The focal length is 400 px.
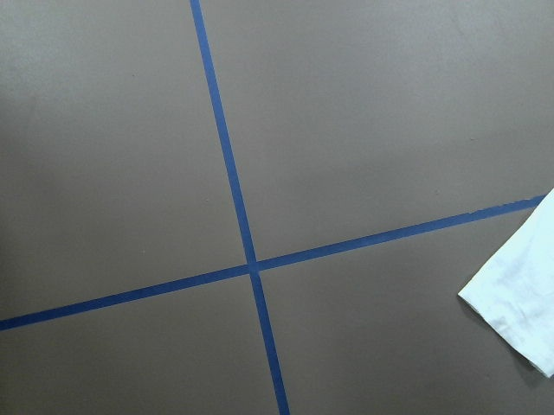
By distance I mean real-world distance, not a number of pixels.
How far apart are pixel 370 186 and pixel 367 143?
46 millimetres

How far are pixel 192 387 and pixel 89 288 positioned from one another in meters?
0.14

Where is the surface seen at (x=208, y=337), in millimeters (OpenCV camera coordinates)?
(-70, 129, 405)

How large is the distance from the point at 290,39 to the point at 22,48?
0.29 metres

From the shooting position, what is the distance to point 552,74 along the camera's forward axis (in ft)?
1.44

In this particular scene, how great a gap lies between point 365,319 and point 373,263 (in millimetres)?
57

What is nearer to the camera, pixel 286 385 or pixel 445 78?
pixel 286 385

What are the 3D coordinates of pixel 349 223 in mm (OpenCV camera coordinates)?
(75, 14, 420)

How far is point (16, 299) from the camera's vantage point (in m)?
0.41

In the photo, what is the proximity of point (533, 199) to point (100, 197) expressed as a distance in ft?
1.49

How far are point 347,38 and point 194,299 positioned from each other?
32.5cm

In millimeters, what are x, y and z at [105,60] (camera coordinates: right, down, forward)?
(-187, -163, 438)

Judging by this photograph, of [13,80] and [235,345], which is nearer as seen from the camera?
[235,345]

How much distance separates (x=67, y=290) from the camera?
410 mm

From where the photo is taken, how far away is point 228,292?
0.41 meters

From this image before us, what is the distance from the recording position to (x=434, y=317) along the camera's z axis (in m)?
0.41

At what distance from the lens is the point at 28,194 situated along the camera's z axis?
0.42m

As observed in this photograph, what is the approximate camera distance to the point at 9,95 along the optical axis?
43.2 cm

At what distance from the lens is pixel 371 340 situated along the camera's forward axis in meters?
0.41

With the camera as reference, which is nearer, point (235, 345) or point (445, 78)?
point (235, 345)

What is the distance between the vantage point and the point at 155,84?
1.427 ft
